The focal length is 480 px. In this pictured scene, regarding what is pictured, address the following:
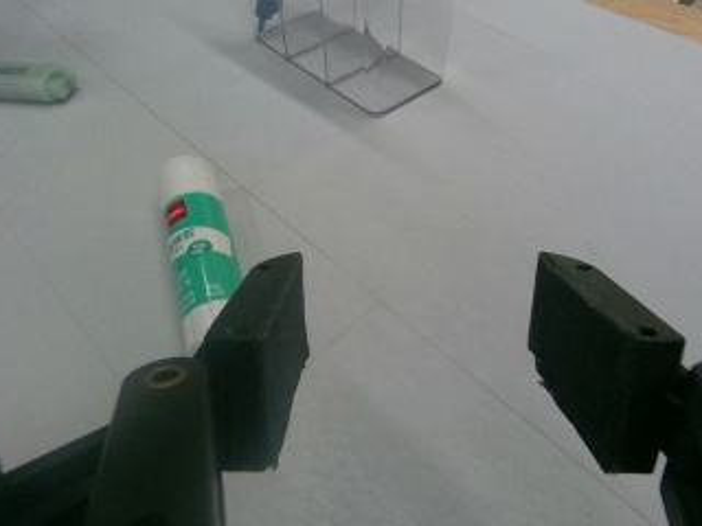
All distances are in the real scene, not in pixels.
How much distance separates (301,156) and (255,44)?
0.12 metres

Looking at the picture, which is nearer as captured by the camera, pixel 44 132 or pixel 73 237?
pixel 73 237

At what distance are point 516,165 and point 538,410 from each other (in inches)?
5.09

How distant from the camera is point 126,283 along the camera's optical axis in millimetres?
205

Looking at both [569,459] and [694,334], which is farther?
[694,334]

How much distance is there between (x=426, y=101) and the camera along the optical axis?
276 millimetres

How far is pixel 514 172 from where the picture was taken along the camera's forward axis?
0.779 ft

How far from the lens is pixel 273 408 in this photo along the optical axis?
0.08 meters

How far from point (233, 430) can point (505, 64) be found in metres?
0.29

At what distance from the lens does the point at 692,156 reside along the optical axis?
23.9 cm

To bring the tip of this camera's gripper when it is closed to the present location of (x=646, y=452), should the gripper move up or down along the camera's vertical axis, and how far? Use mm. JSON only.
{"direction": "down", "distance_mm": 23}

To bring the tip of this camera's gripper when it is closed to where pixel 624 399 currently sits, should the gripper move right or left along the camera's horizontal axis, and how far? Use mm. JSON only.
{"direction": "right", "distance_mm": 26}

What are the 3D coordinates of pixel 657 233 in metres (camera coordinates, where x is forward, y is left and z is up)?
(0.210, -0.140, 0.014)

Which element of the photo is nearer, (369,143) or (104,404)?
(104,404)

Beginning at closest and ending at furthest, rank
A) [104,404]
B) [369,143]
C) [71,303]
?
[104,404] < [71,303] < [369,143]

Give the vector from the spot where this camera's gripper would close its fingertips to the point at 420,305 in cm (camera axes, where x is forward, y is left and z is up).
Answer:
(8.0, -1.3, -1.1)

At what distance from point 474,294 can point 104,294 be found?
0.15m

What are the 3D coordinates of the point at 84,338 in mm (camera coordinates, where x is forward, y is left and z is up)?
(190, 103, -29)

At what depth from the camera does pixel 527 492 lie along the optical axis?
148 mm

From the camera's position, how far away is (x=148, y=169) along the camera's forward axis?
249 mm

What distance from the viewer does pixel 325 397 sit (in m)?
0.17

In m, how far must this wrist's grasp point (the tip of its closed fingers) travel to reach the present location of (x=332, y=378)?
0.08

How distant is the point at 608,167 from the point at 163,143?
23.5 cm

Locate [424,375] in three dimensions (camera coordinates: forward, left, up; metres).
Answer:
(0.174, -0.027, -0.041)

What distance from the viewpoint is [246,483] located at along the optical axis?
0.15m

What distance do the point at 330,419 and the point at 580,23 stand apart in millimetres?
325

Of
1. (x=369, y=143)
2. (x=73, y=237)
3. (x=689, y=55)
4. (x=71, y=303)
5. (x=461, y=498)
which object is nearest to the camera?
(x=461, y=498)
